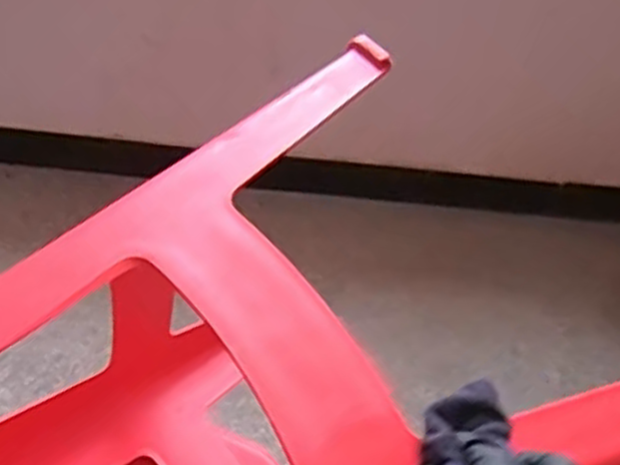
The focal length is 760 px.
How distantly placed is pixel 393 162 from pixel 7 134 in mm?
850

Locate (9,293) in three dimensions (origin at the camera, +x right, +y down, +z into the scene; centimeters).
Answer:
(-19.3, 3.8, 46.4)

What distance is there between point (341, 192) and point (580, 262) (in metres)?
0.52

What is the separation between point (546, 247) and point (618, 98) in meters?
0.31

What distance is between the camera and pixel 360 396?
435 mm

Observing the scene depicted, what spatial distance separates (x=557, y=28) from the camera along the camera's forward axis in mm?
1631

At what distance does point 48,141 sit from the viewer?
1.66 m

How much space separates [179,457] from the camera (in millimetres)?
735

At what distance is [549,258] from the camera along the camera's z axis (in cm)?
172.9

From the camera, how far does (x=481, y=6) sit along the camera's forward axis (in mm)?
1622

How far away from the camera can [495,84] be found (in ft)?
5.55

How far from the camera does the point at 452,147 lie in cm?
173.7

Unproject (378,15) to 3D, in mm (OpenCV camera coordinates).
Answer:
(121, -417, 1629)

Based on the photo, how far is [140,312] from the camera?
71.2 cm

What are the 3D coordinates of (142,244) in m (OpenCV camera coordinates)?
(-0.110, 0.008, 0.488)
